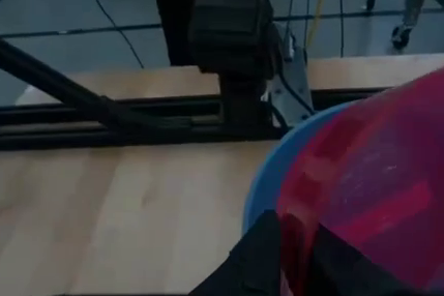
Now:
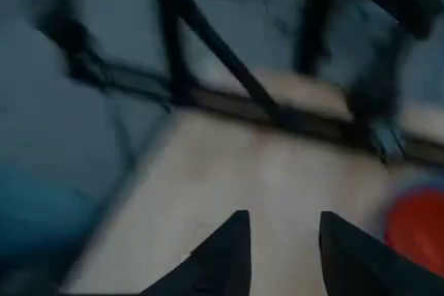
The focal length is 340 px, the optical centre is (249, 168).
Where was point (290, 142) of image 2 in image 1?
[152, 157]
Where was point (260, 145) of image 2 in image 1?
[103, 176]
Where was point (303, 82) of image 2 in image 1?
[169, 72]
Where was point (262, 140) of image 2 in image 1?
[107, 167]
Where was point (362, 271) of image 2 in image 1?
on the gripper
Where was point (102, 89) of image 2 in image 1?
out of view
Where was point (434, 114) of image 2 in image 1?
[356, 64]
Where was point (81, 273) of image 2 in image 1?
out of view
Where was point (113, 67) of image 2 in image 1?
out of view
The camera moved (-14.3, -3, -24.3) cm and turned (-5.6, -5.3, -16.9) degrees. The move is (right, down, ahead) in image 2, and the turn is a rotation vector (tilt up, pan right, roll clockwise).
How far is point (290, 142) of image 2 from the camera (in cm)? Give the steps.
Match in image 1: (152, 157)
Lens distortion: small
Without the rotation = (152, 157) rotated by (5.6, 5.3, 16.9) degrees = (196, 102)
Shift in x = 196 - 290 = -94 px
Pixels from centre = 196 - 249 = -53 px
Depth = (focal length × move right - pixels from centre × move ahead) / shift = (340 × (-14.3) - (-53) × (-24.3)) / (-94) = (-4862 - 1287.9) / (-94) = -6149.9 / (-94) = 65.4 cm
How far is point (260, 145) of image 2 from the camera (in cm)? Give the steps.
Match in image 1: (103, 176)
Lens distortion: small
Without the rotation = (103, 176) rotated by (5.6, 5.3, 16.9) degrees = (146, 106)
Shift in x = 146 - 260 = -114 px
Pixels from centre = 146 - 249 = -103 px
Depth = (focal length × move right - pixels from centre × move ahead) / shift = (340 × (-14.3) - (-103) × (-24.3)) / (-114) = (-4862 - 2502.9) / (-114) = -7364.9 / (-114) = 64.6 cm
